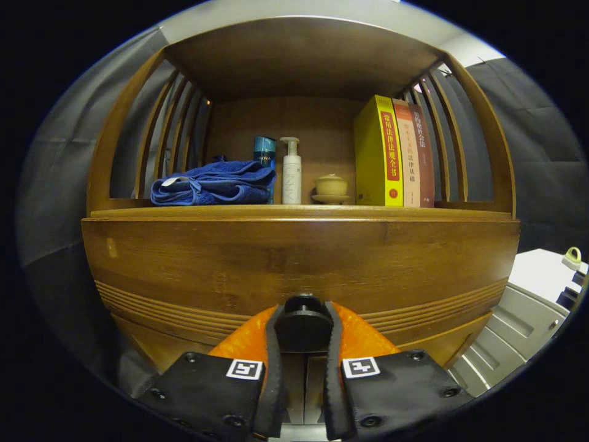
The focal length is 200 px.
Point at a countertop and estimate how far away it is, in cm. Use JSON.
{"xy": [300, 212], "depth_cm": 13.7}
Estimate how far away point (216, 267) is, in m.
0.137
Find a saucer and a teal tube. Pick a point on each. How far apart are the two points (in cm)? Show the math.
Saucer: pixel (331, 198), depth ~ 44.4 cm
Teal tube: pixel (264, 152), depth ~ 43.4 cm
Offset in the image plane ~ 20.0 cm
Depth offset = 44.4 - 43.4 = 1.0 cm
Straight-line distance = sqrt(offset in the image plane**2 + depth offset**2) = sqrt(20.0**2 + 1.0**2) = 20.0 cm
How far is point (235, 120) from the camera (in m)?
0.489
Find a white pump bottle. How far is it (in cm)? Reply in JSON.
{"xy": [291, 172], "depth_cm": 46.5}
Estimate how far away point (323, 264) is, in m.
0.140
